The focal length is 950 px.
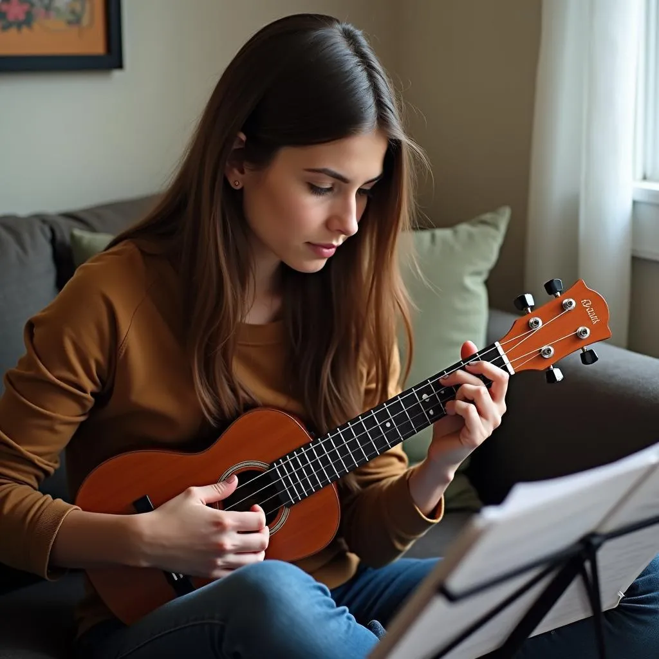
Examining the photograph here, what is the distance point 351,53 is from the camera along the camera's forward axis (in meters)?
1.25

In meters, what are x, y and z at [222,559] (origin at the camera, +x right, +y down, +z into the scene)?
(-0.13, 0.29, 1.20)

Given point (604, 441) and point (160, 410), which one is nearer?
point (160, 410)

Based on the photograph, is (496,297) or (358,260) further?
(496,297)

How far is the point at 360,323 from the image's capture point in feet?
4.67

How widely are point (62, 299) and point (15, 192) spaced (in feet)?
2.60

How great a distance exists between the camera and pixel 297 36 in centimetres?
123

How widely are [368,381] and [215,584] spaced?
48 cm

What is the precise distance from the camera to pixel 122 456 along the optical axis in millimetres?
1254

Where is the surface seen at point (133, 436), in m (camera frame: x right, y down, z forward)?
(-0.27, 0.15, 1.29)

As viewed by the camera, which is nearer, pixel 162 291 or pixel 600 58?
pixel 162 291

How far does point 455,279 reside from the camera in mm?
1799

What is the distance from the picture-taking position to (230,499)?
1286mm

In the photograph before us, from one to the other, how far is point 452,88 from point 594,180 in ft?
2.03

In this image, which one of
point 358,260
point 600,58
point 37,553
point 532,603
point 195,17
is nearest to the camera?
point 532,603

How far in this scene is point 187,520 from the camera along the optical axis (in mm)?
1188

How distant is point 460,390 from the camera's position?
1207mm

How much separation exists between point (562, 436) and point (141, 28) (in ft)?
3.97

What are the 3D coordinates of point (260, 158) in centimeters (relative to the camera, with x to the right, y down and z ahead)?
(-9, -22, 125)

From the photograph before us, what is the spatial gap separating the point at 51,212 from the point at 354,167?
3.26ft

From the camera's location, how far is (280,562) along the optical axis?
109 centimetres

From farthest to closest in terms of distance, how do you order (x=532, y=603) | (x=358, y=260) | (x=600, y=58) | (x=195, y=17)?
(x=195, y=17) → (x=600, y=58) → (x=358, y=260) → (x=532, y=603)

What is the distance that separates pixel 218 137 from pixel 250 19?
1014mm
